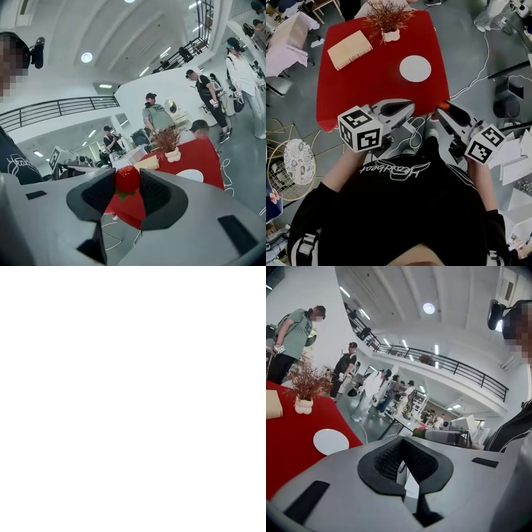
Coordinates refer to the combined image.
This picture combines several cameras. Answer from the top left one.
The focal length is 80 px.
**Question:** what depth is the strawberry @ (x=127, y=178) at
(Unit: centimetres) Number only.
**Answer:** 10.2

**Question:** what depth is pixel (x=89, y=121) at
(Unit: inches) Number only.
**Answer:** 122.1

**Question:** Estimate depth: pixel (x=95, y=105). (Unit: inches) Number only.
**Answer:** 145.8

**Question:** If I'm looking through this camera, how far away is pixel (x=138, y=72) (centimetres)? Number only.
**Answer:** 565.9

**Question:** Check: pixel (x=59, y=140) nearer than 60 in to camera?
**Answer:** nope

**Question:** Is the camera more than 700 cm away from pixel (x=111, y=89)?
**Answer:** nope

